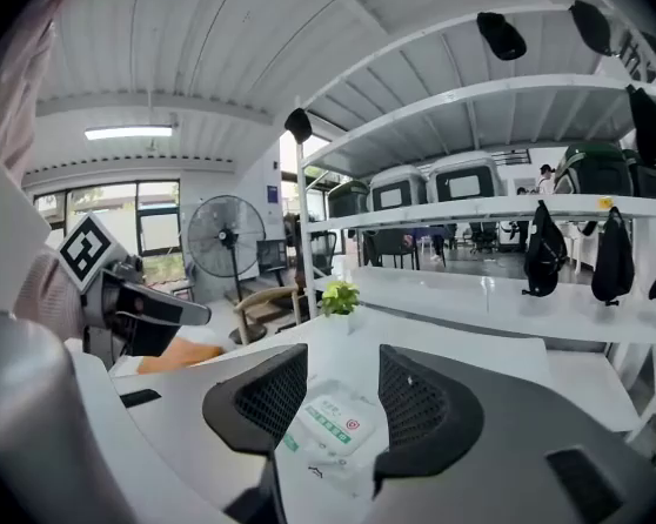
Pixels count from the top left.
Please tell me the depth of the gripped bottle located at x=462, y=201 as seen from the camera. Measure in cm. no gripped bottle visible
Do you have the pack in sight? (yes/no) yes
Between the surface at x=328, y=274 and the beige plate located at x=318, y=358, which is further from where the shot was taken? no beige plate in view
